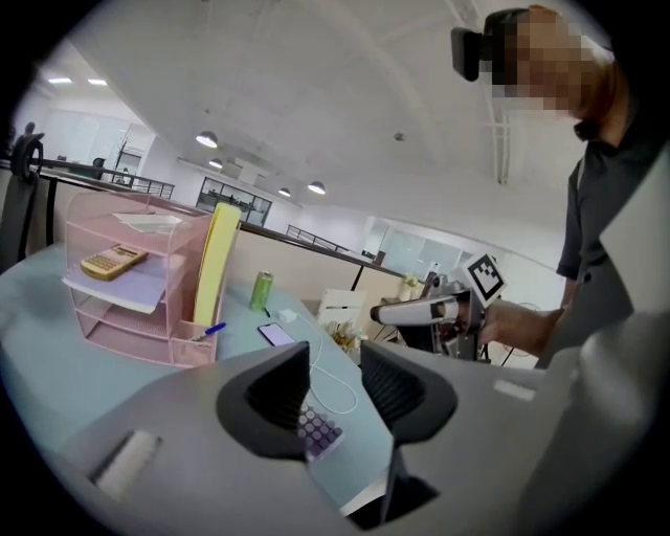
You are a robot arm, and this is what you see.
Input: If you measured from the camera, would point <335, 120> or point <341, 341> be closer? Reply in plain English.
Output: Point <341, 341> sits closer.
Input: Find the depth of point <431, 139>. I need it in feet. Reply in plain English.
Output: Depth: 7.5ft.
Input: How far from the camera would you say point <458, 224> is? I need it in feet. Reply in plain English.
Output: Looks like 8.6ft.
